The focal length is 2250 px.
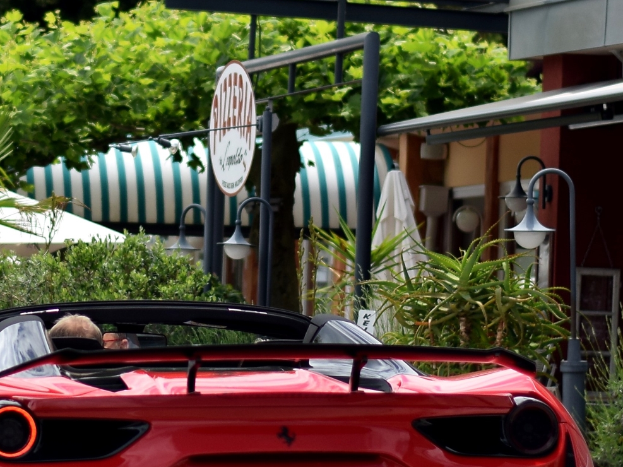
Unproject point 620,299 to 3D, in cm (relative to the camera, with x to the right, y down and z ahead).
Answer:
(277, 59, 2018)

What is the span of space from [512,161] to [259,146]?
5568 mm

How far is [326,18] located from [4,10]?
1783 centimetres

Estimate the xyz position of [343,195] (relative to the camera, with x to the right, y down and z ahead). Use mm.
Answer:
(469, -556, 32867)

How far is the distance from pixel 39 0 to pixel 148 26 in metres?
10.1

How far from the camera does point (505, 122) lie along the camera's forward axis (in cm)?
1861

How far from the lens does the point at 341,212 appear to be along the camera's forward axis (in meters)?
33.4

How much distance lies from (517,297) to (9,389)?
806 centimetres

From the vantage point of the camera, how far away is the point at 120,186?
30.8 meters

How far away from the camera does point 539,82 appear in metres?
25.5

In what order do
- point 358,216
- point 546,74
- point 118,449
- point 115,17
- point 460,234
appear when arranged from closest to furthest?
point 118,449
point 358,216
point 546,74
point 460,234
point 115,17

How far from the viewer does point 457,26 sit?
759 inches

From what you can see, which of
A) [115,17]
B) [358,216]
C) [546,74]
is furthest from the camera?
[115,17]

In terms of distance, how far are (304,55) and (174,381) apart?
32.1 feet

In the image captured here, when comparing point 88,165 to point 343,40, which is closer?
point 343,40

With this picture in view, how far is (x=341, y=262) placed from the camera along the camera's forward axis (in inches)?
718

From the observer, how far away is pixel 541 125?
699 inches

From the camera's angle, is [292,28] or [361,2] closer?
[361,2]

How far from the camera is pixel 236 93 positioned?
50.2 ft

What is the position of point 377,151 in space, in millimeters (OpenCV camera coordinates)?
(863, -1063, 29359)

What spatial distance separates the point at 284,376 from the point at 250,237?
20.6 meters

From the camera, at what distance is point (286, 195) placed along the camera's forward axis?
2582 centimetres

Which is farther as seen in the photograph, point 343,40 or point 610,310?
point 610,310
